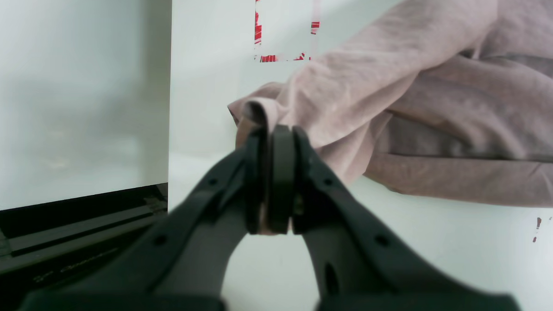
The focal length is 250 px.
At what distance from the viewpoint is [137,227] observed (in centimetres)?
114.4

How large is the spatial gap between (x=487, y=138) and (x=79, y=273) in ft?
4.862

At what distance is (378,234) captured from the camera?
0.210ft

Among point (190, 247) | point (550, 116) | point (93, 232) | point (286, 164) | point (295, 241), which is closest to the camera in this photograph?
point (190, 247)

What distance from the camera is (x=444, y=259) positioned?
0.257 metres

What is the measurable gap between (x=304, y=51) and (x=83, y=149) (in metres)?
0.420

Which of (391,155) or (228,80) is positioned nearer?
(391,155)

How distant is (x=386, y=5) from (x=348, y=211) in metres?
0.283

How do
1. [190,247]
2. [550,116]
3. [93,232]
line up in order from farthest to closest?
[93,232]
[550,116]
[190,247]

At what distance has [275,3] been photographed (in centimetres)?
31.9

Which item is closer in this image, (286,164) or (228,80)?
(286,164)

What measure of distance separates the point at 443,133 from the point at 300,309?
26.2cm

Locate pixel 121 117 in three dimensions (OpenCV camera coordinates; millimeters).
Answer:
(-302, -74, 487)

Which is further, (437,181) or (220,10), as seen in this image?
(220,10)

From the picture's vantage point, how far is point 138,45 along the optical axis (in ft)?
1.585

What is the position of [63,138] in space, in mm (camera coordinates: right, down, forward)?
(-357, -28, 416)

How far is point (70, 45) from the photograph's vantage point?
40.0 centimetres

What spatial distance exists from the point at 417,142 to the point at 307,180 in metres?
0.201

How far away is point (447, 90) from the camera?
227 mm

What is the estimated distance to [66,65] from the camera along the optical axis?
0.400 m

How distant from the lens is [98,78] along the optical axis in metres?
0.441

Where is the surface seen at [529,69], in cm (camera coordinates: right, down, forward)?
(20.8, -7.1, 20.5)

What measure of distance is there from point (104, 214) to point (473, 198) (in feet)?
4.096
